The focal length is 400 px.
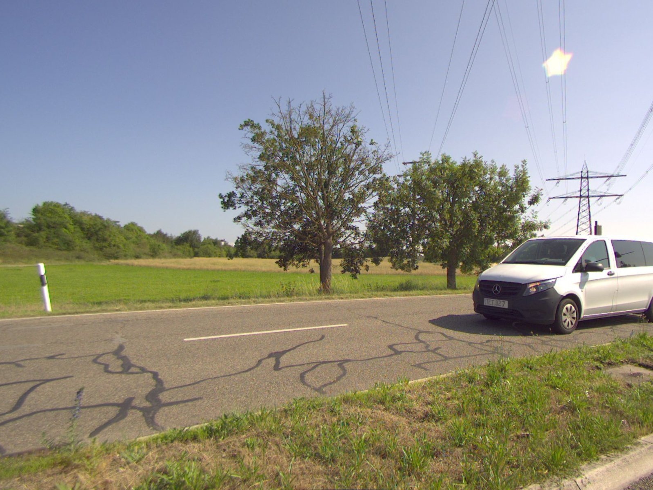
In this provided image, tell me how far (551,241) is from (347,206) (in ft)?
27.6

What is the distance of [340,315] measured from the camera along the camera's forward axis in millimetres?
8676

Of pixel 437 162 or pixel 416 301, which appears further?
pixel 437 162

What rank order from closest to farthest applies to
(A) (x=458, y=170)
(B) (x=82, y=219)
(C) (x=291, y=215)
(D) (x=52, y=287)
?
(C) (x=291, y=215) → (A) (x=458, y=170) → (D) (x=52, y=287) → (B) (x=82, y=219)

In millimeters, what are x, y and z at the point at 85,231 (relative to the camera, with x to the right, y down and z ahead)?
(-44231, -2377, 77275)

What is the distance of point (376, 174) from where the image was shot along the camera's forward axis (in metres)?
16.4

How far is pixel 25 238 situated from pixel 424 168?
66.6 metres

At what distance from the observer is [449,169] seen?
1622 cm

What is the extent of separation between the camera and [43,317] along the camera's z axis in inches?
319

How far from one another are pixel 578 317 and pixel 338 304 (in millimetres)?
5201

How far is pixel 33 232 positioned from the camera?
2499 inches

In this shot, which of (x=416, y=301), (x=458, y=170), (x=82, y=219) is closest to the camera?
(x=416, y=301)

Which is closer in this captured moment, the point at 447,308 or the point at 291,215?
the point at 447,308

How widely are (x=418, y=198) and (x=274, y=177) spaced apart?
6.74 metres

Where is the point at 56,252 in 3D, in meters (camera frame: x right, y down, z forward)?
(-40.44, 1.05, 63.27)

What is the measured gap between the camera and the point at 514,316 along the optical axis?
28.2ft

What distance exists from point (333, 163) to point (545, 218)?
10.1 m

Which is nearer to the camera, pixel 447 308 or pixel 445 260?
pixel 447 308

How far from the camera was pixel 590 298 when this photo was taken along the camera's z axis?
7.55 metres

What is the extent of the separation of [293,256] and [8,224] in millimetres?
60735

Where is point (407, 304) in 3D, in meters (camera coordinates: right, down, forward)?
(2.11, 1.48, 10.38)

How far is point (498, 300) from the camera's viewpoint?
26.8ft

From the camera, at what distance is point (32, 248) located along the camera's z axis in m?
60.3
